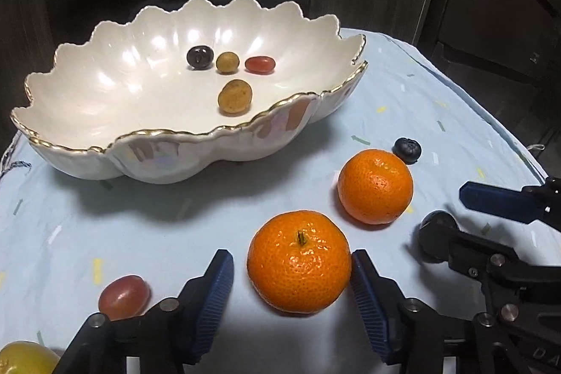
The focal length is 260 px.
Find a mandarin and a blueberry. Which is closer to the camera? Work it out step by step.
Mandarin: pixel (298, 256), depth ≈ 9.7 cm
Blueberry: pixel (406, 149), depth ≈ 18.0 cm
Compare the depths: 9.7 < 18.0
Closer: mandarin
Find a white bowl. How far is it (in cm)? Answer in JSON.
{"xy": [121, 103], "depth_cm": 19.4}
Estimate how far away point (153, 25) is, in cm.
23.1
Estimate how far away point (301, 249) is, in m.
0.098
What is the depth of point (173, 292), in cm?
11.1
